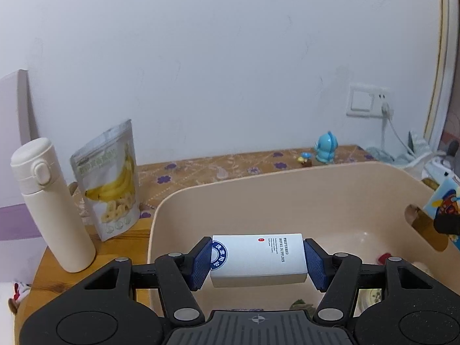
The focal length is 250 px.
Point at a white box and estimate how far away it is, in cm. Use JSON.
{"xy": [242, 260], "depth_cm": 13.2}
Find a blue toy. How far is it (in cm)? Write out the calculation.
Position in the image: (326, 145)
Endpoints: (315, 143), (335, 149)
Size in the image = sqrt((335 - 315)**2 + (149 - 143)**2) = 21 px
Actual size ~ 4.8 cm
Depth = focal length * actual size / size in the image = 250 * 4.8 / 21 = 57.1 cm
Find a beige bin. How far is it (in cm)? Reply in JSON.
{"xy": [351, 207], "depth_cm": 32.0}
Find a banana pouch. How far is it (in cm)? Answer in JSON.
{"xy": [104, 166], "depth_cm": 28.4}
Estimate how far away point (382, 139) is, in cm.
69.8
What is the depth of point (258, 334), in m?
0.05
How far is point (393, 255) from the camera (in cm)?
29.9
